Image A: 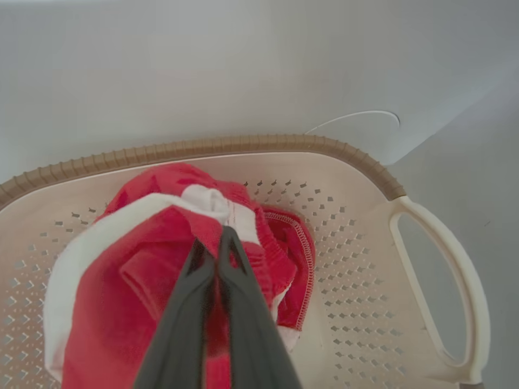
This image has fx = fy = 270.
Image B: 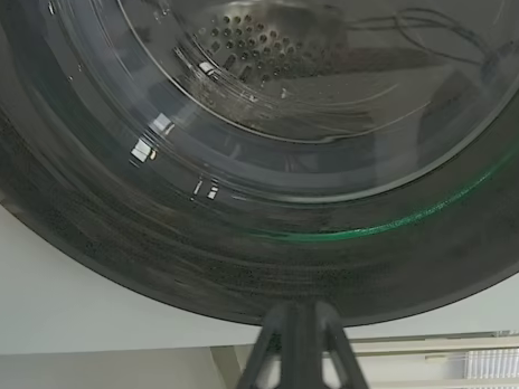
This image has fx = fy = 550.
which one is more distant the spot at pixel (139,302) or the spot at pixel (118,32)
The spot at pixel (139,302) sits farther back.
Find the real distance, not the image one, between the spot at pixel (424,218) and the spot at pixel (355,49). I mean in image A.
About 9.5 cm, straight-line.
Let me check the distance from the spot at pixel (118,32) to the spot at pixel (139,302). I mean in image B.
Around 21.4 cm, point to point.
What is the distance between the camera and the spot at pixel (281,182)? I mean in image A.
The depth is 19.3 cm.
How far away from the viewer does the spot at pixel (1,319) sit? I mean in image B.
Approximately 48.9 cm.
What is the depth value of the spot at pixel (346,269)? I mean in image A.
It's 20.1 cm away.
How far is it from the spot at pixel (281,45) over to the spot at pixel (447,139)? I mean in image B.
Around 12.5 cm, point to point.
